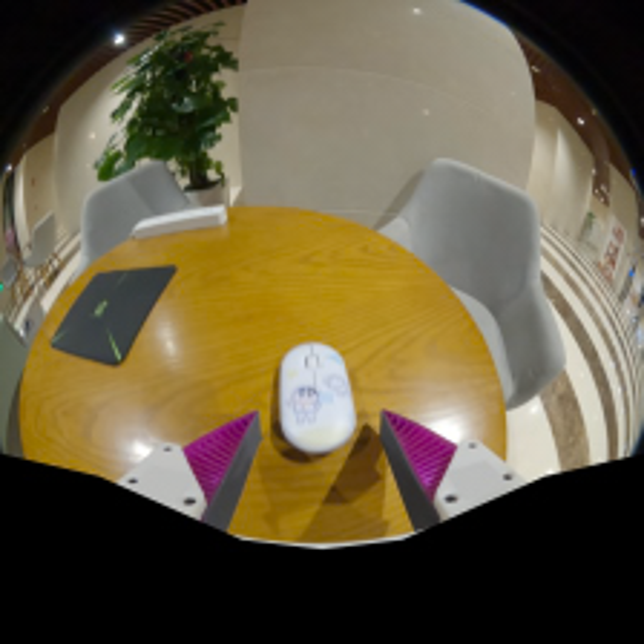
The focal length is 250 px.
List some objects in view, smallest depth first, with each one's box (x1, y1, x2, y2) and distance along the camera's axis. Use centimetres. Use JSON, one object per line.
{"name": "white computer mouse", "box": [279, 342, 356, 454], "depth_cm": 20.1}
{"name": "white box", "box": [132, 207, 227, 239], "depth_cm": 44.1}
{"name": "gray chair", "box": [380, 158, 566, 408], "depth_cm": 76.2}

